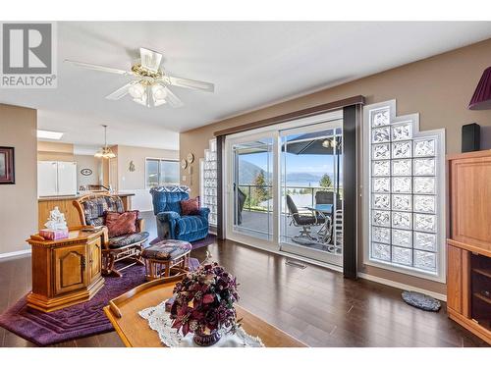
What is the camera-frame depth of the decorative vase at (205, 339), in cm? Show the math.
Edge pixels: (192, 338), (221, 337)
Physical size across the line of sight: about 13.0 cm
Apparent size = sqrt((221 - 192)^2 + (338 - 337)^2) = 29 px
Focal length: about 230 px
Distance from the camera = focal length * physical size / apparent size = 230 * 13.0 / 29 = 103.1 cm
